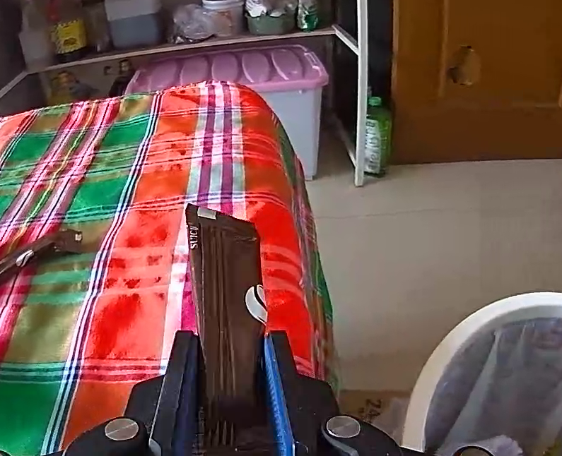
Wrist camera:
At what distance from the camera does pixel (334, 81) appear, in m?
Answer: 1.392 metres
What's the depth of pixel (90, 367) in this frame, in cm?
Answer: 19.1 centimetres
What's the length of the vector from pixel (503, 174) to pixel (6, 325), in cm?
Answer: 139.8 centimetres
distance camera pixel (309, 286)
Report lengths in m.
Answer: 0.276 metres
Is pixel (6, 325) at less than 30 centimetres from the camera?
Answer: Yep
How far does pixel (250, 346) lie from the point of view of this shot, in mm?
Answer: 114 millimetres
